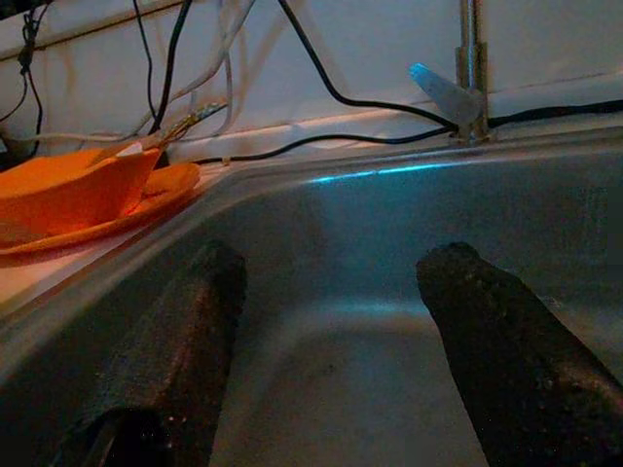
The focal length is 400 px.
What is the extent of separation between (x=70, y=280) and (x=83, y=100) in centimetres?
39.4

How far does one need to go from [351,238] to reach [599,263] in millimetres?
217

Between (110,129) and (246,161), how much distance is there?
0.226 metres

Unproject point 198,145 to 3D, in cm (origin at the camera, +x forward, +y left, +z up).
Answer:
(52.6, 15.3, 11.0)

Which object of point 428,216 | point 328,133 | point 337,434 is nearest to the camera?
point 337,434

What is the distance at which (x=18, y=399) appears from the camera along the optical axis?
0.185 metres

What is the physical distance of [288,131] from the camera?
47.5 cm

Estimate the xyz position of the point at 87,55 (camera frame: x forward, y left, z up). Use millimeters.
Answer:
(516, 300, 228)

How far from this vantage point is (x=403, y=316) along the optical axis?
1.312 feet

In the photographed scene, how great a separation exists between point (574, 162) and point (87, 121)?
608 millimetres

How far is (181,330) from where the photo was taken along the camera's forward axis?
65 millimetres

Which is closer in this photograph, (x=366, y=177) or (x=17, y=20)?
(x=366, y=177)

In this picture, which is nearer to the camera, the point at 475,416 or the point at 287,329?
the point at 475,416

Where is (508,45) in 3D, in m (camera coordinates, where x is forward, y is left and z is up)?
(0.376, -0.192, 0.177)

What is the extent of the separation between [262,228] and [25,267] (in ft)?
0.644

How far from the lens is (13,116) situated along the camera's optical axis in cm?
61.6

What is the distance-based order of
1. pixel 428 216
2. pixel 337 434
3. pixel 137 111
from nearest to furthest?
pixel 337 434 → pixel 428 216 → pixel 137 111

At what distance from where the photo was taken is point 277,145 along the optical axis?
19.14 inches

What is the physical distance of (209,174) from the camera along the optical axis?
0.465 meters

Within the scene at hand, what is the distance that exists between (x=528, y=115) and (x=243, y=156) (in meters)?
0.328

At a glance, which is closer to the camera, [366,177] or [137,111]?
[366,177]

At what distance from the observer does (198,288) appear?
0.244 feet

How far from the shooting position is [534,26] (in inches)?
14.26
